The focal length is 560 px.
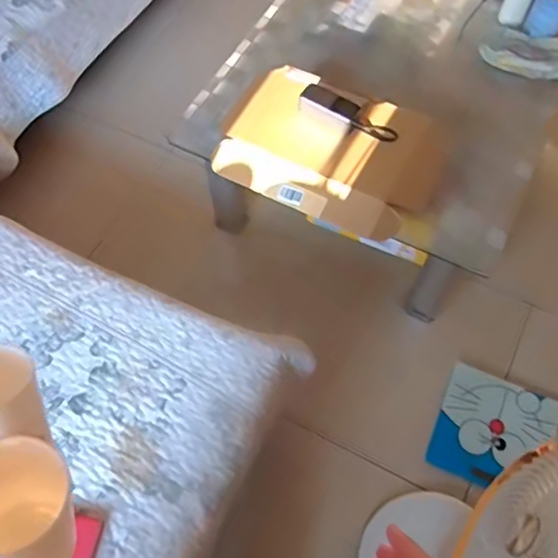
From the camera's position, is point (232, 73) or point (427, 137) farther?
point (232, 73)

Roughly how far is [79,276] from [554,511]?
932mm

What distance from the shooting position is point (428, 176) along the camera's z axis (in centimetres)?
119.9

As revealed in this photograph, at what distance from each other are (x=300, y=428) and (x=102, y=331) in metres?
0.551

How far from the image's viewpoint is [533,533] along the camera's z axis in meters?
0.636

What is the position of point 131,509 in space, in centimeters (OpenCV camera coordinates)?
(-25.0, 39.0, 95.2)

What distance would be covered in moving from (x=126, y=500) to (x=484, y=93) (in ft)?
3.735

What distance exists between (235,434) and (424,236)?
55.2 centimetres

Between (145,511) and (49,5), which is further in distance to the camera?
(49,5)

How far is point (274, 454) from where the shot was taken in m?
1.349

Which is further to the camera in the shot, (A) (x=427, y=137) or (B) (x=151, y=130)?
(B) (x=151, y=130)

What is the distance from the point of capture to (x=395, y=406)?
4.656 ft

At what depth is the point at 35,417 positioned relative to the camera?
351mm

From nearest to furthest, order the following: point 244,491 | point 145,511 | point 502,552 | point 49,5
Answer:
point 502,552 → point 145,511 → point 244,491 → point 49,5

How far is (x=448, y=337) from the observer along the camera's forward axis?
141.4cm

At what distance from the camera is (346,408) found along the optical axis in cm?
146.5

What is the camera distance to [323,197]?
1.139 m

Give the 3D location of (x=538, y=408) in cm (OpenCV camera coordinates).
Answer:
(63.1, 31.6, 137.0)

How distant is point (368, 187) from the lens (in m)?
1.117

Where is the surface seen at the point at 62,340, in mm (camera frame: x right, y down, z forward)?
(-415, 117, 1080)

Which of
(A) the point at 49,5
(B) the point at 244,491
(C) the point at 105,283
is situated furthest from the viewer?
(A) the point at 49,5

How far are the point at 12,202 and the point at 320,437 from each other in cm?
104.6

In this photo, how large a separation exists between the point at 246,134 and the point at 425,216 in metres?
0.422
